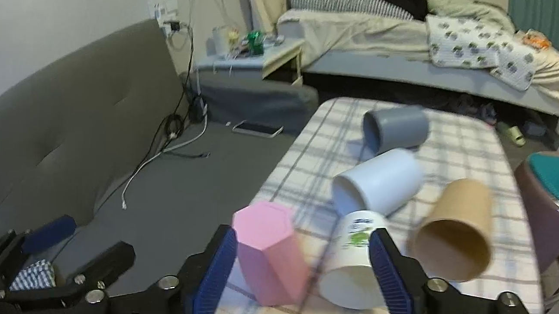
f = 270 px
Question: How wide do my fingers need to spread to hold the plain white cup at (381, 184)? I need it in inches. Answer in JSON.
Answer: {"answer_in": 2.5}

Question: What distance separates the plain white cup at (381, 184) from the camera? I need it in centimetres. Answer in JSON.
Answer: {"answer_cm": 28.1}

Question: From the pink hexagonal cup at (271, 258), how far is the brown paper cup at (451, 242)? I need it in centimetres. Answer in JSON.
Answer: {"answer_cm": 22.0}

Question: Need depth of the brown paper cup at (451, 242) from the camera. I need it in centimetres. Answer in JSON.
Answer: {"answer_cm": 27.6}

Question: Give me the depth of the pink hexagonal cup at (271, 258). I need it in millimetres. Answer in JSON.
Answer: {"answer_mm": 193}

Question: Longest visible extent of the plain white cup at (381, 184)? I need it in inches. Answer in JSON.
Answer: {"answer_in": 4.7}

